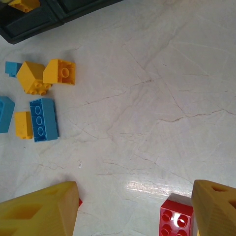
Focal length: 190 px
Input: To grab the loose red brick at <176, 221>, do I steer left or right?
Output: Going by the photo, right.
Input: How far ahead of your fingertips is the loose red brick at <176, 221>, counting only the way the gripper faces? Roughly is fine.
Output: Close to 0.06 m.
